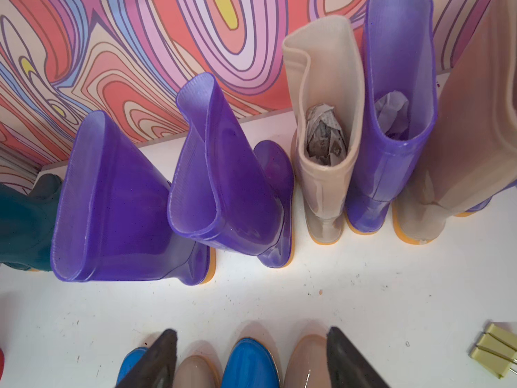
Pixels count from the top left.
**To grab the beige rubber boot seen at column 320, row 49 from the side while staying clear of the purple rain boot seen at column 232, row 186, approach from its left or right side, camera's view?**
right

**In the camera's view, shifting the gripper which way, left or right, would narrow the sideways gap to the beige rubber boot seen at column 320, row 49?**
right

